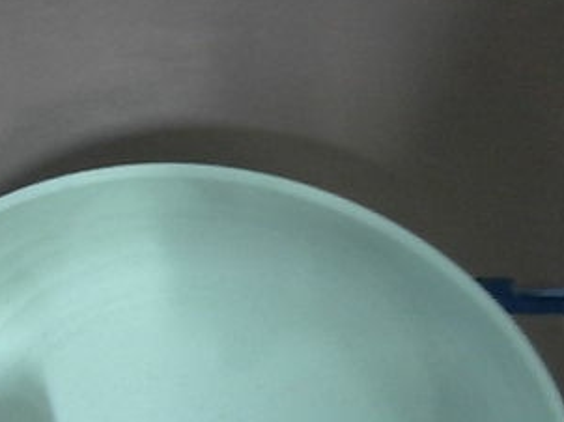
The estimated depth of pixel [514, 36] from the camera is 0.211 meters.
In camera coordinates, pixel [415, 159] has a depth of 0.219 meters.
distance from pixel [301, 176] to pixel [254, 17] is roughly 0.041 meters
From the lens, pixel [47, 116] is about 0.218 meters away.
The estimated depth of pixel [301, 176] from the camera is 0.221 meters.
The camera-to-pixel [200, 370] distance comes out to 0.231 meters.
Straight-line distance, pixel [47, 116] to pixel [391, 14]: 0.088 meters.
